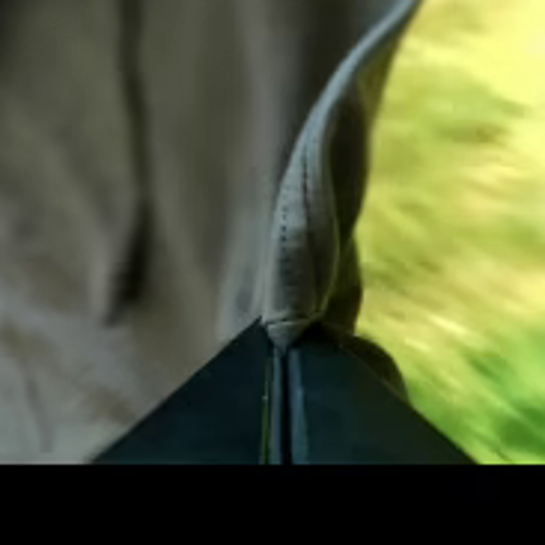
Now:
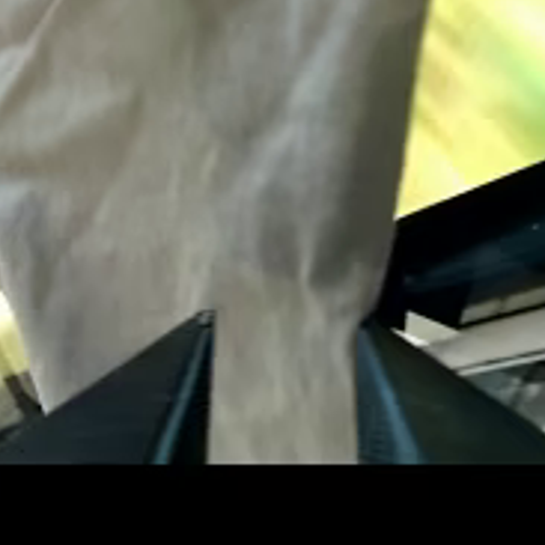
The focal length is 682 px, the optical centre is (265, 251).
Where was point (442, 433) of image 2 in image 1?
on the gripper
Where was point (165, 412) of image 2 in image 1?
on the gripper
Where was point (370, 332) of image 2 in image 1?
on the gripper
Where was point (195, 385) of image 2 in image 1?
on the gripper
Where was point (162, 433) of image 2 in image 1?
on the gripper
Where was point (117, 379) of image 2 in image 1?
on the gripper
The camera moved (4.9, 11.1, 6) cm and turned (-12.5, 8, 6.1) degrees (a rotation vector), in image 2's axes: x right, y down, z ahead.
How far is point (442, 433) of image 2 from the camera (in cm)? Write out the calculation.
Same point in image 1: it moves with the camera, so can't triangulate
Estimated depth ≈ 10.6 cm
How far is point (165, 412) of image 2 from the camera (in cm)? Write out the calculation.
Same point in image 1: it moves with the camera, so can't triangulate
Estimated depth ≈ 11.8 cm
